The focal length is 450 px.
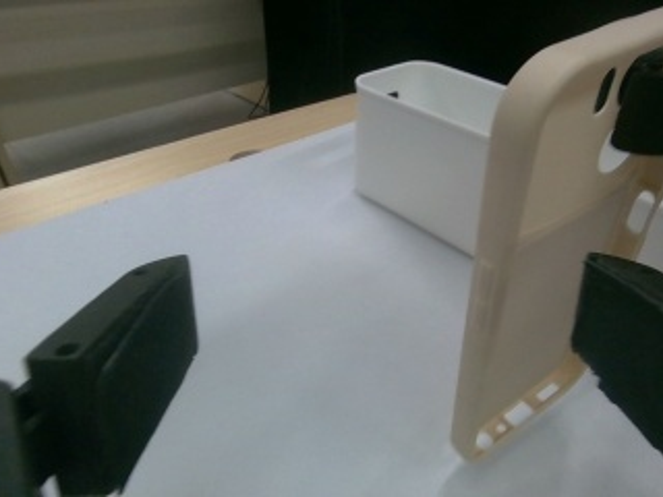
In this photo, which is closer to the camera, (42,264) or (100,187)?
(42,264)

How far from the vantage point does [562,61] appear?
10.7 centimetres

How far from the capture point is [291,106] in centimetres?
141.0

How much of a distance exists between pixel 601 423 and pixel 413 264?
14.6 centimetres

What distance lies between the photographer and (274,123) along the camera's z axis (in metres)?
0.53

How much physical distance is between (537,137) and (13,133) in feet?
4.94

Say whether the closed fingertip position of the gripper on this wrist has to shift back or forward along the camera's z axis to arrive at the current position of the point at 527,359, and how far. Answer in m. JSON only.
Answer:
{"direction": "forward", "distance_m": 0.072}

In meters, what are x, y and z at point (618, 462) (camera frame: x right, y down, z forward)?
(0.141, 0.106, 0.217)

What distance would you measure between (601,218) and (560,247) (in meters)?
0.02

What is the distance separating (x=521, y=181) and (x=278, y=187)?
0.29 metres

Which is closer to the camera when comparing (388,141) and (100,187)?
(388,141)

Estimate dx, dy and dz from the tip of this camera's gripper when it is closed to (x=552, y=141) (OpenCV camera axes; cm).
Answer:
(4.9, -3.7, 0.9)

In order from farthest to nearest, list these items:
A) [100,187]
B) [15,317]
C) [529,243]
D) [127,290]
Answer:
[100,187], [15,317], [529,243], [127,290]

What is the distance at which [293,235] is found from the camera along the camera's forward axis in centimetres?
33.5

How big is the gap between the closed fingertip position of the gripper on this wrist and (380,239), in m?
0.23

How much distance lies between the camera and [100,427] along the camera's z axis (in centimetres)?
6.1

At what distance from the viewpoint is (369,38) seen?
1.27 metres

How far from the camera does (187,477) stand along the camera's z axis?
0.20 meters

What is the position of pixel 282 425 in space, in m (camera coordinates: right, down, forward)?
(-0.024, 0.086, 0.219)

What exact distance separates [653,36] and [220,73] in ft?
5.50

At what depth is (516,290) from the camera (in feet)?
0.48

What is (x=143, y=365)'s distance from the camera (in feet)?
0.24

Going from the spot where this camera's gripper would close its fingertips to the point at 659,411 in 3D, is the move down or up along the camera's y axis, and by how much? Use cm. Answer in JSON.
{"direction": "down", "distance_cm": 1.9}

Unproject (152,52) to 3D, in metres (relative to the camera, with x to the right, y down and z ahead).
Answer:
(-0.560, -0.613, 1.410)

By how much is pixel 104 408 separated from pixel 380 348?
209 millimetres

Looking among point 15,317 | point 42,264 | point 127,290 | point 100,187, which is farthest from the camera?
point 100,187
